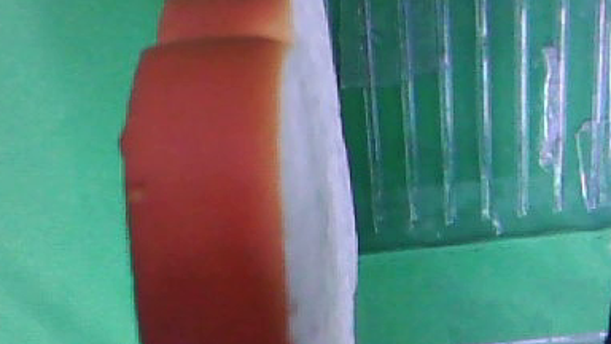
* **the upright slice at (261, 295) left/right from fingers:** 0.4 cm to the left
